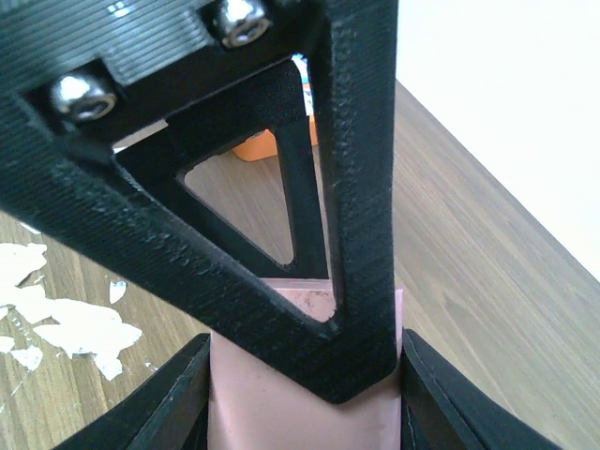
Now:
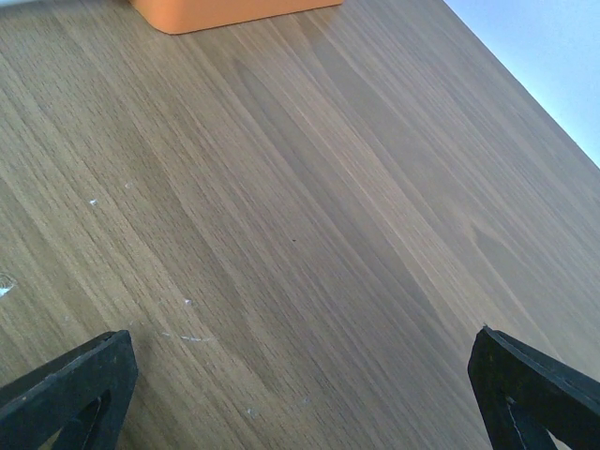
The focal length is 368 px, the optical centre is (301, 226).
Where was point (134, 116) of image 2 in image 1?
[224, 201]
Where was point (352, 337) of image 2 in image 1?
hidden
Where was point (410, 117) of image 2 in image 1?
[406, 216]
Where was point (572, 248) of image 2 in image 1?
[540, 327]
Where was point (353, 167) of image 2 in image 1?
hidden
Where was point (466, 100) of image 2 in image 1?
[458, 207]
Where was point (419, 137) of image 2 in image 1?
[411, 229]
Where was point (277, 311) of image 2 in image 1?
hidden
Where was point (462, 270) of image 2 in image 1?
[429, 322]
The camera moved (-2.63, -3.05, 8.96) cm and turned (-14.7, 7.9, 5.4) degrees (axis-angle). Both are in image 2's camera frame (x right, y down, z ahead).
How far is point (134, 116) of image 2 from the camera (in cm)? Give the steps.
Match in image 1: (224, 201)
Lens distortion: small
With the camera's turn undone = (224, 201) rotated by (14.7, -7.9, -5.4) degrees = (156, 110)
Parallax in x = 156 − 134 = 22 px
Pixels from centre = 156 − 301 = -145 px
Depth = (focal length × move right − pixels from centre × move ahead) / parallax = (368 × (-2.63) − (-145) × 8.96) / 22 = (-967.84 − (-1299.2)) / 22 = 331.36 / 22 = 15.1 cm
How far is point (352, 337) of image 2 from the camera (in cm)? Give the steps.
Match in image 1: hidden, so can't triangulate
Depth by eye ≈ 13.9 cm
